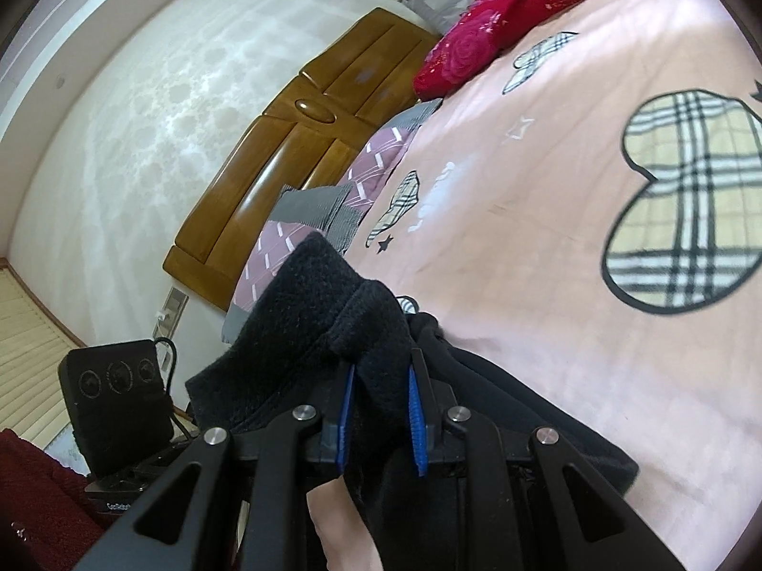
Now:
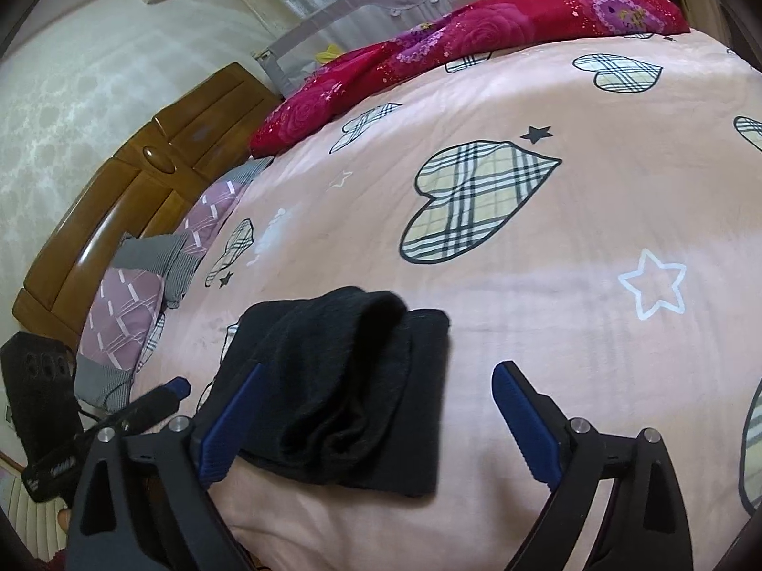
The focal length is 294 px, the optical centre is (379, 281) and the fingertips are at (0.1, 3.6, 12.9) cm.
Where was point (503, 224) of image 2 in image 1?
[758, 267]
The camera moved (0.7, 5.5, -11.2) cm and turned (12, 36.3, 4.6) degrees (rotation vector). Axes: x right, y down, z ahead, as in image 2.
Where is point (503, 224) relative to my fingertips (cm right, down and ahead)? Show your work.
Match in image 1: (758, 267)
Lens distortion: too large to triangulate
Estimated depth: about 26.1 cm
Right of the camera: about 12.0 cm
Down from the camera: about -5.5 cm
From the fingertips = (right, down, depth) - fingertips = (12.0, -5.5, 26.1) - (0.1, 3.6, 12.9) = (11.9, -9.1, 13.2) cm
Between the fingers? no
